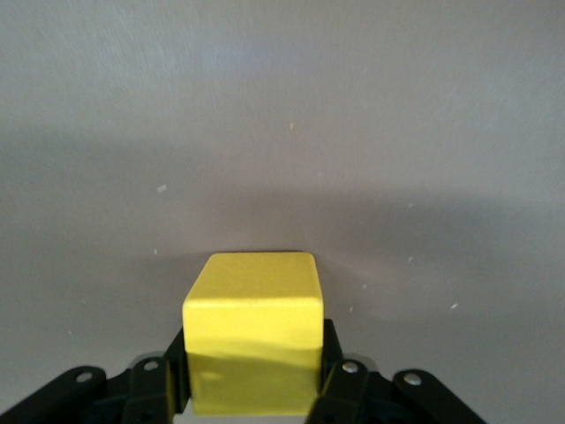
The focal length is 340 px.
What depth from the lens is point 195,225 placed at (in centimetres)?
16.6

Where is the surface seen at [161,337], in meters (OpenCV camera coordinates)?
(-0.065, 0.066, 0.181)

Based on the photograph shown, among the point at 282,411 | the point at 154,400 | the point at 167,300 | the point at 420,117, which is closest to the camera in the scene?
the point at 154,400

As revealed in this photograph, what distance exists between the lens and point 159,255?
170 mm

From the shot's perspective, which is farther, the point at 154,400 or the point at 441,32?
the point at 441,32

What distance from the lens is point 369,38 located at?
0.481 ft

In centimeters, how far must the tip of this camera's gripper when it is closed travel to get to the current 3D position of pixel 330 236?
5.9

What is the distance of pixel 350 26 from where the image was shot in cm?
14.6

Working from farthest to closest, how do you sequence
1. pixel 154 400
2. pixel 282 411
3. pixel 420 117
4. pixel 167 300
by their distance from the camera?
1. pixel 167 300
2. pixel 420 117
3. pixel 282 411
4. pixel 154 400

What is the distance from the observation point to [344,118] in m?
0.154

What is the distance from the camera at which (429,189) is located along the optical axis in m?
0.162

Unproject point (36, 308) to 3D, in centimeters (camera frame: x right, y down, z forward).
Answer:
(-13.0, 5.0, 17.8)

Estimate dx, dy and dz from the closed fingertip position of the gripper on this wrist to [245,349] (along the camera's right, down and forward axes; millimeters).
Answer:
(-4, -9, -36)

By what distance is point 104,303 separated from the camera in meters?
0.177

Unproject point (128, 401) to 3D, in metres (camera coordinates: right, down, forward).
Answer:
(-0.043, 0.052, 0.093)

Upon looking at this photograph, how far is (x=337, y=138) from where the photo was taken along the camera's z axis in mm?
156

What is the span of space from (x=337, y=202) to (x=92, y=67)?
4.98 inches

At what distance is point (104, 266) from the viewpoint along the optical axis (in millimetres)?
172

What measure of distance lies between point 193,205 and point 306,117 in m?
0.067

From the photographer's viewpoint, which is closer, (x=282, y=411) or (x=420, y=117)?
(x=282, y=411)

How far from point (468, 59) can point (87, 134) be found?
17.5 cm

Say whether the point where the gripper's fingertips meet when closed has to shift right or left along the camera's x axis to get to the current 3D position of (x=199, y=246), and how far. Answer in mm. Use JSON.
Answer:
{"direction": "left", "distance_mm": 31}

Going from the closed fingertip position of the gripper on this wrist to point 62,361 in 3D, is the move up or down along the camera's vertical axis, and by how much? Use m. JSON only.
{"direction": "down", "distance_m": 0.021}

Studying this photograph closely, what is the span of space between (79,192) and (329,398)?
0.145 m

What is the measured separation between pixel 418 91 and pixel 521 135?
0.172ft

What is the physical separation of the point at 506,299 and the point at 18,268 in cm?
25.1
